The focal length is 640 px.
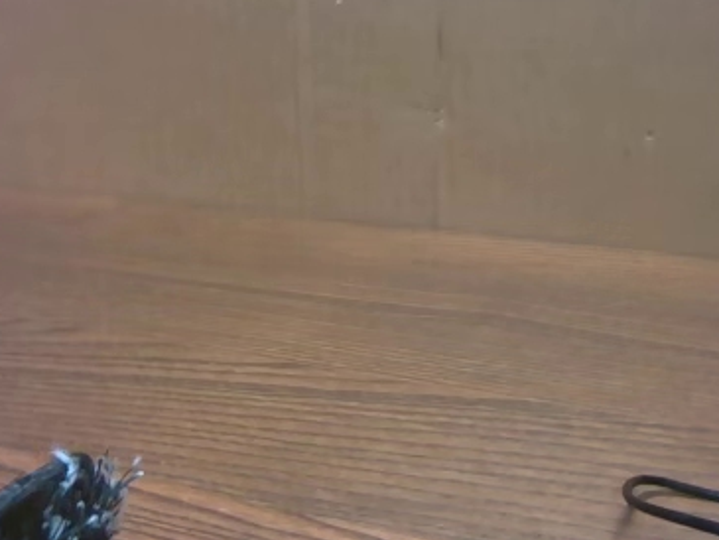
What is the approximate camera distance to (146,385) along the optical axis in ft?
1.457

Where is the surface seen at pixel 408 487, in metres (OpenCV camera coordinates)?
(0.027, 0.117, 0.345)

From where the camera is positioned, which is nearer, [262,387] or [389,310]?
[262,387]

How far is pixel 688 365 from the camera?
0.421 meters

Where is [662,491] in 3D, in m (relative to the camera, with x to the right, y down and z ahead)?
(0.162, 0.119, 0.326)

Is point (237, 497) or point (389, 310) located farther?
point (389, 310)

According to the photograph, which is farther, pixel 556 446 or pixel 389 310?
pixel 389 310

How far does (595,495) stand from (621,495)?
0.54 inches

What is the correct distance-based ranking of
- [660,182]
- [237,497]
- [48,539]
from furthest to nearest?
[660,182], [237,497], [48,539]

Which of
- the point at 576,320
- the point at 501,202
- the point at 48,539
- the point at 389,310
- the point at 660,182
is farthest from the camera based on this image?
the point at 501,202

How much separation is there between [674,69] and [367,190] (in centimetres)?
31.6

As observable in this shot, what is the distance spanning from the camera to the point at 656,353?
0.436 metres

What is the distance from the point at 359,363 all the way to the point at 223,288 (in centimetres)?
16.9

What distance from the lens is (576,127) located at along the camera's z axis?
56.7cm

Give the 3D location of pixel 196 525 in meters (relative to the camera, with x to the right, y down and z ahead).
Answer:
(-0.081, 0.128, 0.335)

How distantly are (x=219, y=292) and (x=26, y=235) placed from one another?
0.866 feet

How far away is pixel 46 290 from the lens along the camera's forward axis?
57.9 centimetres

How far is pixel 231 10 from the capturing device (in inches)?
25.36

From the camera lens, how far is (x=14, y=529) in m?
0.077

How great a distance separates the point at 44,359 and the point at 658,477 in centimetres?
41.5

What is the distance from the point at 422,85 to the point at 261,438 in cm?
36.9

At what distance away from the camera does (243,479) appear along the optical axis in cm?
36.0

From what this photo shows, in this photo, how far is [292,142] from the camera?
0.680m
